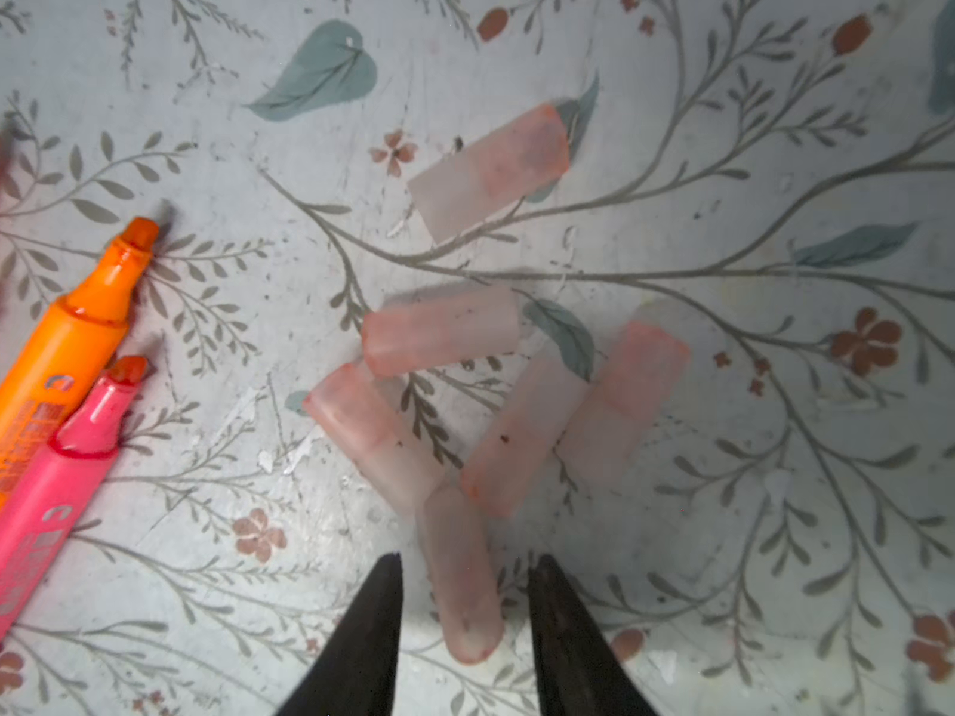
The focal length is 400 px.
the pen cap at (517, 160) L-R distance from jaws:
1.0cm to the right
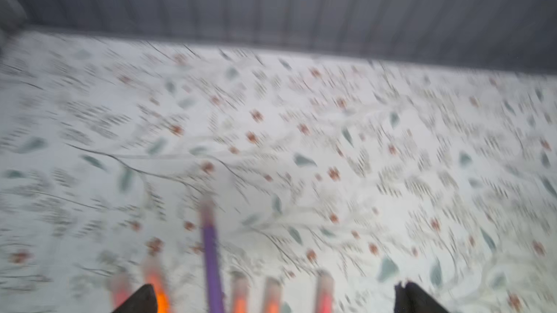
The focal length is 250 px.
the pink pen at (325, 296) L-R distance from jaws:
5.1cm to the right
